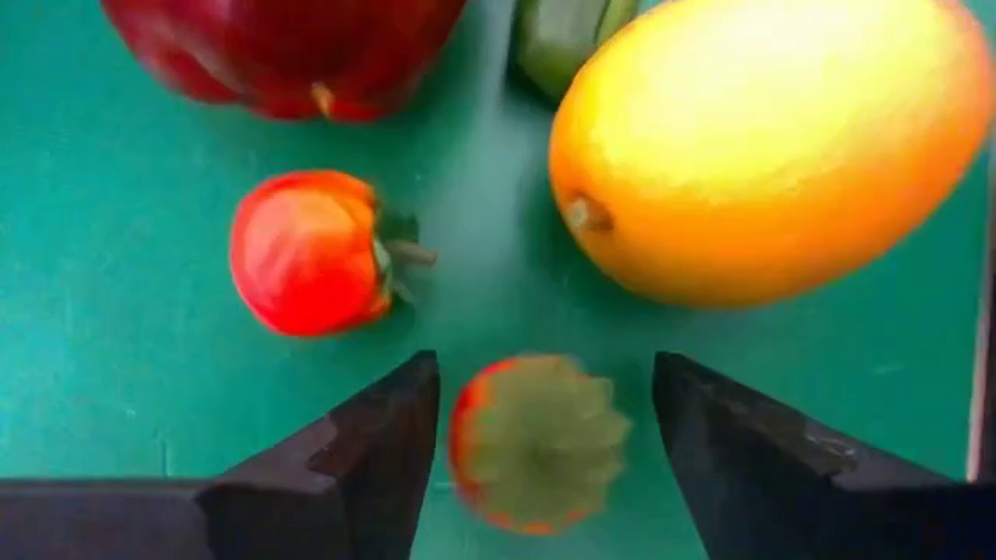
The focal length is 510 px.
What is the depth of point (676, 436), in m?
0.094
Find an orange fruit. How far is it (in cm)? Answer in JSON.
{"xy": [772, 148], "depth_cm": 6.9}
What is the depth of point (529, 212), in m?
0.120
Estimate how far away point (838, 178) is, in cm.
6.9
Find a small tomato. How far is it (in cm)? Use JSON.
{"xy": [536, 441], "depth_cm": 9.0}
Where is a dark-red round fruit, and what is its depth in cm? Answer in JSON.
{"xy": [288, 56], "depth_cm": 7.0}
